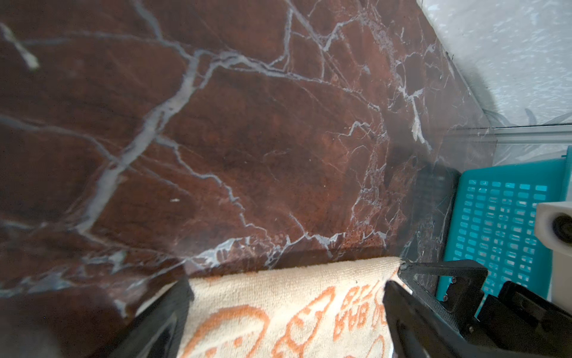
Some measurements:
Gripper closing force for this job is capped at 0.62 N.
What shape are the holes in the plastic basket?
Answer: The holes in the basket look like small rectangles with rounded corners.
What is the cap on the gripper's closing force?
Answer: 0.62 N
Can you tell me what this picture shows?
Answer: A gripper's dark fingers reach toward a cream cloth with orange designs on a reddish-brown surface with white veins, with a turquoise basket off to the right.
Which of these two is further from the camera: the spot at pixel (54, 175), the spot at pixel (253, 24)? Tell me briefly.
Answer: The more distant is the spot at pixel (253, 24).
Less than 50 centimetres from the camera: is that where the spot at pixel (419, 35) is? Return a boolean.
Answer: True
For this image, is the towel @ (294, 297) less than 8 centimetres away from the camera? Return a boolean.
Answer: False
